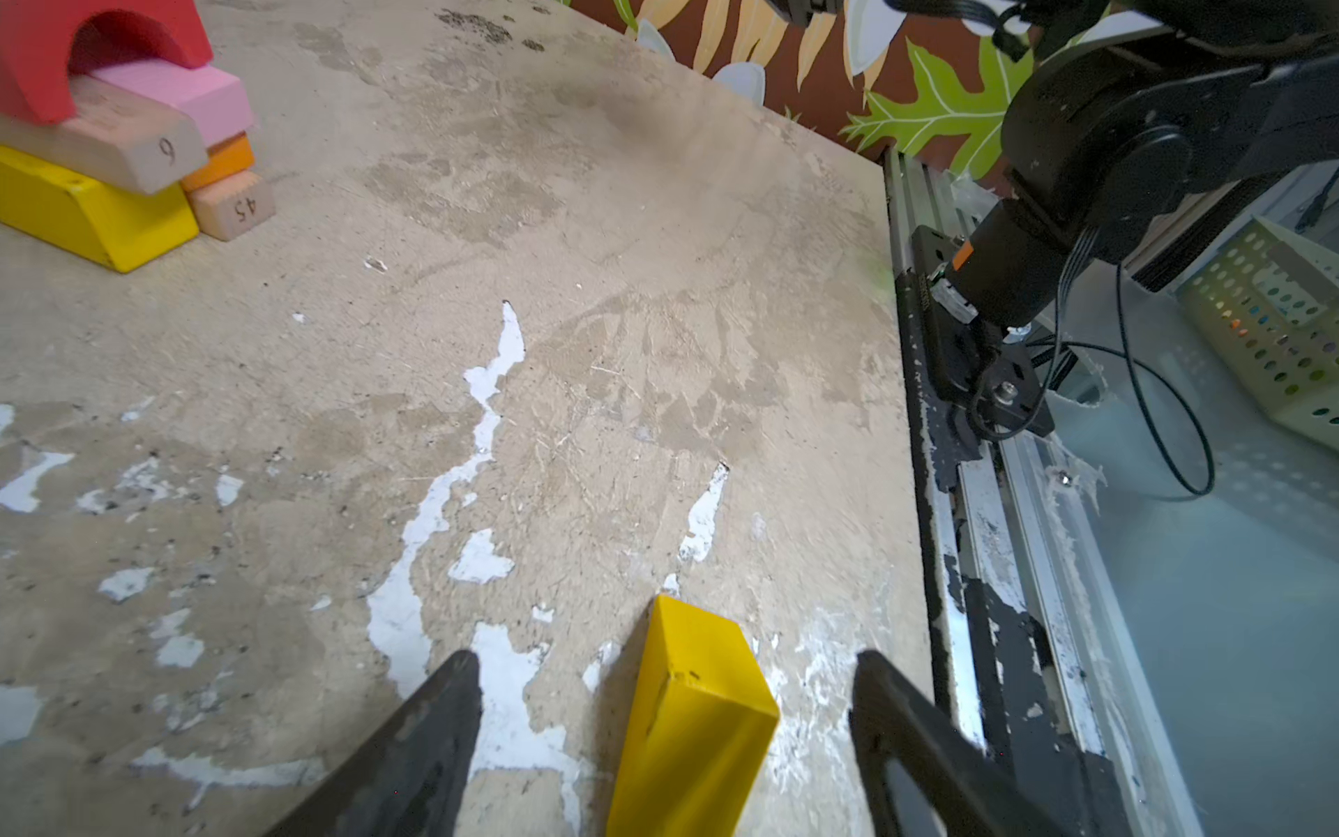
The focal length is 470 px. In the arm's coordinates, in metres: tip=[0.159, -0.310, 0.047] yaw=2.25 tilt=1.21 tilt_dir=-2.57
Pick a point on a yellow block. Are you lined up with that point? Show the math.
Yellow block: at (704, 719)
Where the gripper would land if it went straight down: (634, 713)
Offset right in the picture ≈ 0.014 m
Offset up in the picture ≈ -0.002 m
Picture right, in the arm's axes = (cos(yaw), sin(yaw)) = (cos(2.25), sin(2.25)) = (-0.628, 0.778)
Picture up, in the arm's axes = (-sin(yaw), cos(yaw)) = (-0.778, -0.628)
Move = offset right · picture right + offset up · picture up = 0.014 · (-0.628, 0.778) + (-0.002) · (-0.778, -0.628) = (-0.007, 0.012) m
Goal = tip + move = (0.159, -0.310) + (-0.007, 0.012) = (0.152, -0.298) m
Distance to move = √((-0.007)² + 0.012²) = 0.014 m
Lined up (within 0.02 m)? 0.014 < 0.02, so yes
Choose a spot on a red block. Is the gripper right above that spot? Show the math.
Red block: at (155, 27)
Where the gripper would land if it went straight down: (634, 713)
Offset right in the picture ≈ -0.169 m
Offset up in the picture ≈ 0.160 m
Picture right, in the arm's axes = (cos(yaw), sin(yaw)) = (cos(2.25), sin(2.25)) = (-0.628, 0.778)
Picture up, in the arm's axes = (-sin(yaw), cos(yaw)) = (-0.778, -0.628)
Move = offset right · picture right + offset up · picture up = -0.169 · (-0.628, 0.778) + 0.160 · (-0.778, -0.628) = (-0.018, -0.232) m
Goal = tip + move = (0.159, -0.310) + (-0.018, -0.232) = (0.141, -0.542) m
Distance to move = √((-0.018)² + (-0.232)²) = 0.233 m
Lined up (within 0.02 m)? 0.233 ≥ 0.02, so no
